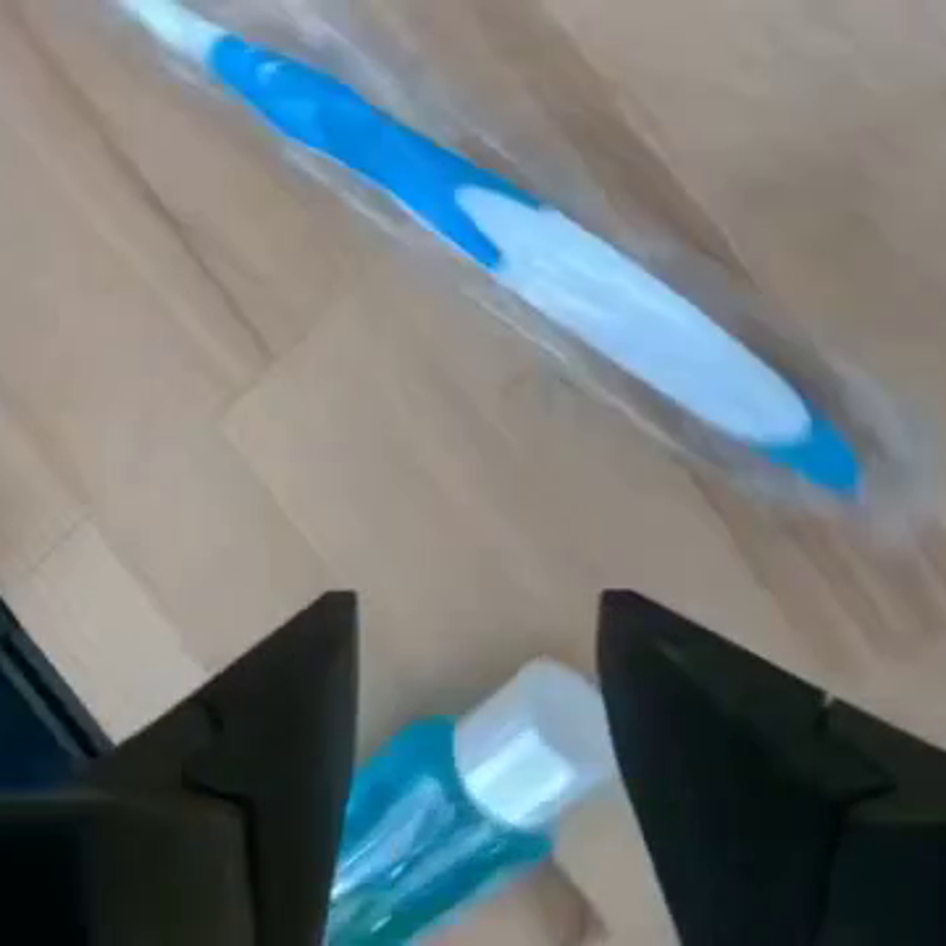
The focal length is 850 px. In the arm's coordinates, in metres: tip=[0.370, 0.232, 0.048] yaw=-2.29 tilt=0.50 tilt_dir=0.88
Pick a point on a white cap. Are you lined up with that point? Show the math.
White cap: pixel (537, 723)
Going straight down, the gripper lands at: (577, 505)
Offset right in the image ≈ -0.004 m
Offset up in the image ≈ -0.046 m
Image right, in the arm's axes = (cos(yaw), sin(yaw)) = (cos(-2.29), sin(-2.29)) = (-0.659, -0.752)
Image up, in the arm's axes = (-sin(yaw), cos(yaw)) = (0.752, -0.659)
Move = offset right · image right + offset up · image up = -0.004 · (-0.659, -0.752) + (-0.046) · (0.752, -0.659) = (-0.032, 0.033) m
Goal = tip + move = (0.370, 0.232) + (-0.032, 0.033) = (0.338, 0.265) m
Length of the move = √((-0.032)² + 0.033²) = 0.046 m
Lined up (within 0.02 m)? 0.046 ≥ 0.02, so no
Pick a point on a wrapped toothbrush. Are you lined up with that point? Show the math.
Wrapped toothbrush: pixel (524, 250)
Going straight down, the gripper lands at: (577, 505)
Offset right in the image ≈ -0.011 m
Offset up in the image ≈ 0.043 m
Image right, in the arm's axes = (cos(yaw), sin(yaw)) = (cos(-2.29), sin(-2.29)) = (-0.659, -0.752)
Image up, in the arm's axes = (-sin(yaw), cos(yaw)) = (0.752, -0.659)
Move = offset right · image right + offset up · image up = -0.011 · (-0.659, -0.752) + 0.043 · (0.752, -0.659) = (0.040, -0.020) m
Goal = tip + move = (0.370, 0.232) + (0.040, -0.020) = (0.410, 0.212) m
Length of the move = √(0.040² + (-0.020)²) = 0.045 m
Lined up (within 0.02 m)? 0.045 ≥ 0.02, so no
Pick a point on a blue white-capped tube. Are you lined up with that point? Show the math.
Blue white-capped tube: pixel (455, 787)
Going straight down, the gripper lands at: (577, 505)
Offset right in the image ≈ -0.019 m
Offset up in the image ≈ -0.066 m
Image right, in the arm's axes = (cos(yaw), sin(yaw)) = (cos(-2.29), sin(-2.29)) = (-0.659, -0.752)
Image up, in the arm's axes = (-sin(yaw), cos(yaw)) = (0.752, -0.659)
Move = offset right · image right + offset up · image up = -0.019 · (-0.659, -0.752) + (-0.066) · (0.752, -0.659) = (-0.037, 0.058) m
Goal = tip + move = (0.370, 0.232) + (-0.037, 0.058) = (0.333, 0.290) m
Length of the move = √((-0.037)² + 0.058²) = 0.069 m
Lined up (within 0.02 m)? 0.069 ≥ 0.02, so no
